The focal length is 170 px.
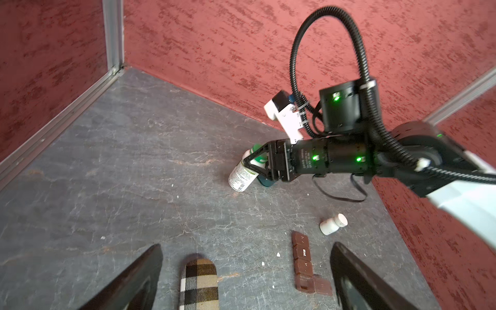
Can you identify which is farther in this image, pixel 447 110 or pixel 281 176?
pixel 447 110

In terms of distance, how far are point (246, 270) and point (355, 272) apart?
13.42 inches

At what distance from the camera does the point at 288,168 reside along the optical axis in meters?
0.287

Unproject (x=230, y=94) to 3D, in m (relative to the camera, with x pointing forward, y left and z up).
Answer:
(0.676, 0.060, 0.215)

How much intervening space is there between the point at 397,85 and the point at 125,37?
3.129 ft

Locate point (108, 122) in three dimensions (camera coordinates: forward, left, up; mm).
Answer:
(422, 332, 70)

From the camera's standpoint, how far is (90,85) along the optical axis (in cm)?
52.0

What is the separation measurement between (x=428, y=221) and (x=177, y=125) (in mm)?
981

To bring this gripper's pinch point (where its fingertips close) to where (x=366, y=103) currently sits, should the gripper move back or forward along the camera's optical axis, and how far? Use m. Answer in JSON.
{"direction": "forward", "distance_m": 0.126}

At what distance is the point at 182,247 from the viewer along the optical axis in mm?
335

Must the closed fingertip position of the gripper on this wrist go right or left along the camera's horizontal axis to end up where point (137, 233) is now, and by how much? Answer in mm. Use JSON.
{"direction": "left", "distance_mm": 196}

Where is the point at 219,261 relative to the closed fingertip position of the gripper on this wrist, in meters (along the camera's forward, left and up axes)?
(0.255, 0.051, -0.150)

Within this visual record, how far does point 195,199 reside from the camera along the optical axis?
0.406 metres

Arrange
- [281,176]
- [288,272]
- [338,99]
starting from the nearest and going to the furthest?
[338,99]
[281,176]
[288,272]

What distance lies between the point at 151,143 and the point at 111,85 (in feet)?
0.722

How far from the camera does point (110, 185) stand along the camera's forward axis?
34.2 centimetres

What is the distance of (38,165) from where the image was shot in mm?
311

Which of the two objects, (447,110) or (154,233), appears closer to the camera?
(154,233)

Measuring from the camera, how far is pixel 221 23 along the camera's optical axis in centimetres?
52.0

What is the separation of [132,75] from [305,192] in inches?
26.16

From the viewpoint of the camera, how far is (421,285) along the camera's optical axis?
57.1 centimetres

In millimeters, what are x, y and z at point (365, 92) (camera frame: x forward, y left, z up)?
(216, -149, 72)

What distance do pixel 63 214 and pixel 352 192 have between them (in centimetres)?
86.3

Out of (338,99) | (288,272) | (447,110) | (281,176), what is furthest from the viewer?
(447,110)

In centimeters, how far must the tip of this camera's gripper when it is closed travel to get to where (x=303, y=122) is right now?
25.2

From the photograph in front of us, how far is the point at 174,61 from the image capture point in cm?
59.7

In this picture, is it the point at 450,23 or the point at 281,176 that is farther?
the point at 450,23
